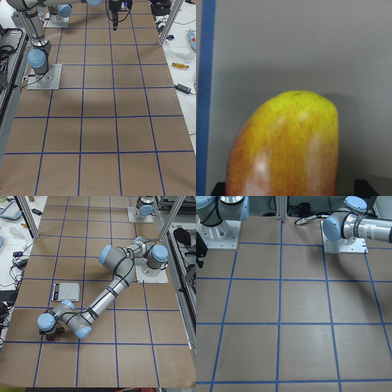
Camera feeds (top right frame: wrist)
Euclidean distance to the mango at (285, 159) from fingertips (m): 0.069
